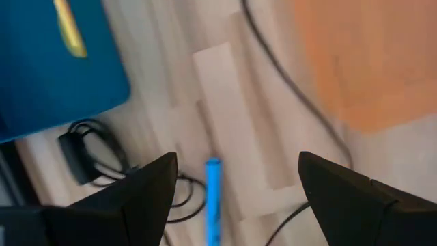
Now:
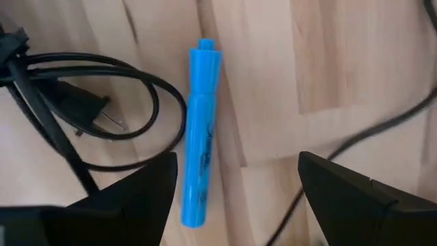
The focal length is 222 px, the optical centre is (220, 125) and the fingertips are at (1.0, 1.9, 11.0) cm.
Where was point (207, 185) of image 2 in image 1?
[220, 232]
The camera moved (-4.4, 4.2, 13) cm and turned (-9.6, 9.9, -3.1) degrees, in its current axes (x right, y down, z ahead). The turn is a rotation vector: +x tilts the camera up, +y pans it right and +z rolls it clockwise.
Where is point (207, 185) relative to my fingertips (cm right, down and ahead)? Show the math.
In image 1: (220, 232)
Lens distortion: small
With the camera's turn undone = (220, 232) rotated by (9.6, -9.9, 3.1) degrees = (178, 189)
Disparity in x = 178 - 207 = -29 px
Pixels from centre = 178 - 220 = -42 px
Depth = (focal length · move right - pixels from centre · move ahead) / disparity = (222 · (-4.4) - (-42) · 13) / (-29) = (-976.8 - (-546)) / (-29) = -430.8 / (-29) = 14.9 cm
Right of the camera = (x - centre x) · depth / focal length = (207 - 220) · 14.9 / 222 = -0.9 cm
Down from the camera = (y - centre y) · depth / focal length = (185 - 125) · 14.9 / 222 = 4.0 cm
From the fingertips = (right, down, depth) - fingertips = (-0.9, 4.0, 14.9) - (1.0, 1.9, 11.0) = (-1.9, 2.1, 3.9) cm
Would closing now pinch that exact spot? no
